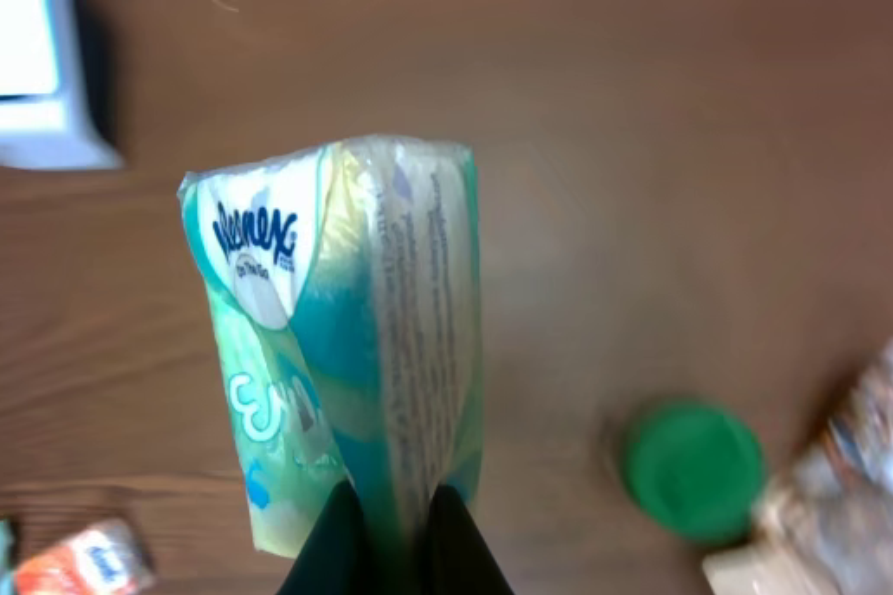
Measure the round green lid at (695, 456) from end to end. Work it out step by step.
Actual span: about 6.3 cm
Edges: (672, 527), (712, 407)
Apparent span = sqrt((712 - 672)^2 + (527 - 407)^2) = 126 px
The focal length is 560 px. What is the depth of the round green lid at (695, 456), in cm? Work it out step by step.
Distance from the camera = focal length * actual span / apparent span = 560 * 6.3 / 126 = 28.0 cm
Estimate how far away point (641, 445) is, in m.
0.290
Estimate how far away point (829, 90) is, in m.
0.349
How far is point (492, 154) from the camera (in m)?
0.372
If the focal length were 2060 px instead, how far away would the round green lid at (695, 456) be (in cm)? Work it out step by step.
Distance from the camera = focal length * actual span / apparent span = 2060 * 6.3 / 126 = 103.0 cm
